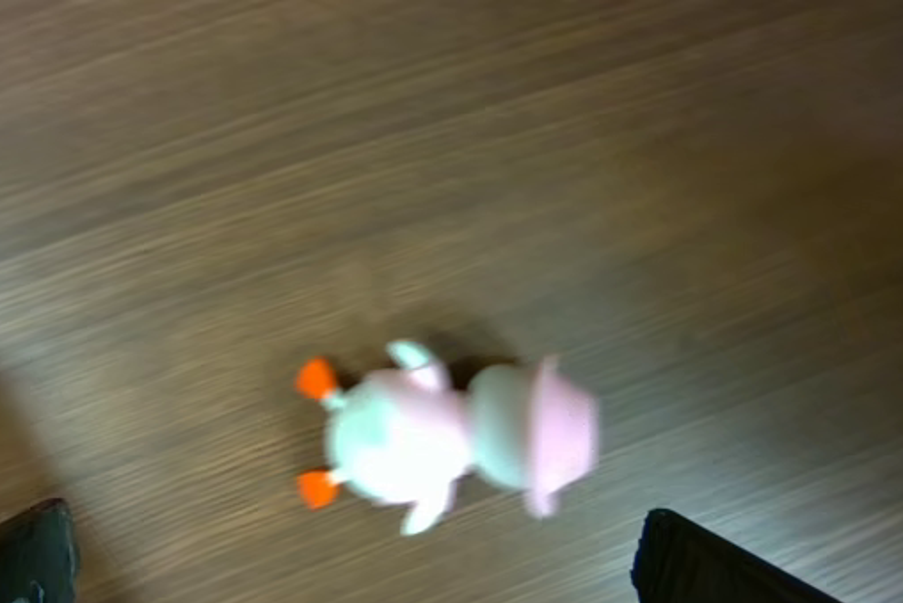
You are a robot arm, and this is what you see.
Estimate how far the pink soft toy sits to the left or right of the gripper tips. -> Estimate: 1.7 centimetres to the right.
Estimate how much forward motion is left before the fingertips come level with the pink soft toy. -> Still 10.9 centimetres.
